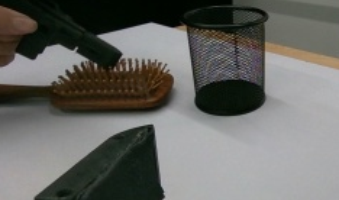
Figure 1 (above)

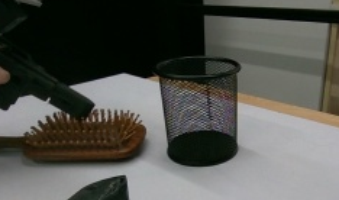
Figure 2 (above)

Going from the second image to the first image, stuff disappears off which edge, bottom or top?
top
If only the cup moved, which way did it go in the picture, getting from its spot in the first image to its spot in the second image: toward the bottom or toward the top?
toward the bottom
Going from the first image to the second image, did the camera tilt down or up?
up
